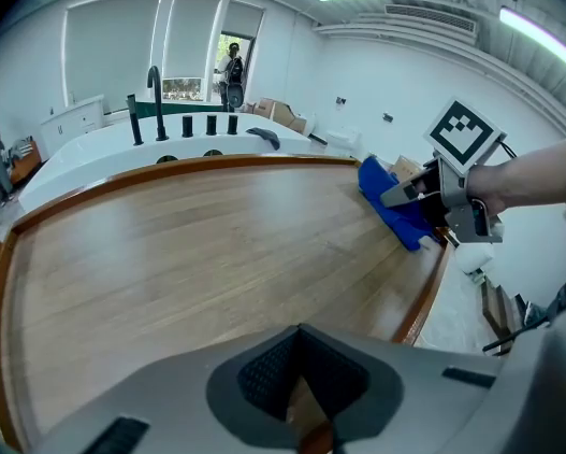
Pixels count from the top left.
- Find the depth of the point at (198,116).
[A] 90.7 cm
[B] 165.7 cm
- A
- What depth would a depth sensor at the camera report for the point at (321,348)?
[A] 0.8 cm
[B] 7.3 cm
[C] 1.6 cm
[D] 3.4 cm
- B
- Which has the larger distance to the camera, the point at (321,351) or the point at (398,271)?
[A] the point at (398,271)
[B] the point at (321,351)
- A
